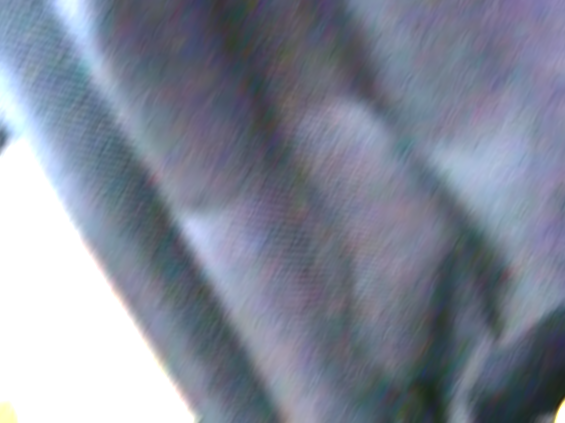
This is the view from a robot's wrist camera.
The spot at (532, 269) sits 160 millimetres from the camera.
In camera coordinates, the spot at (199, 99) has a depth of 118 millimetres.
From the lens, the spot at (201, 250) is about 132 millimetres away.
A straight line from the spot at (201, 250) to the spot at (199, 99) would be 29 millimetres long.
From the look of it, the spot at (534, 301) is 163 millimetres from the camera.
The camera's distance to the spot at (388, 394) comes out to 178 millimetres.
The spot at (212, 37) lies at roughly 118 millimetres from the camera.
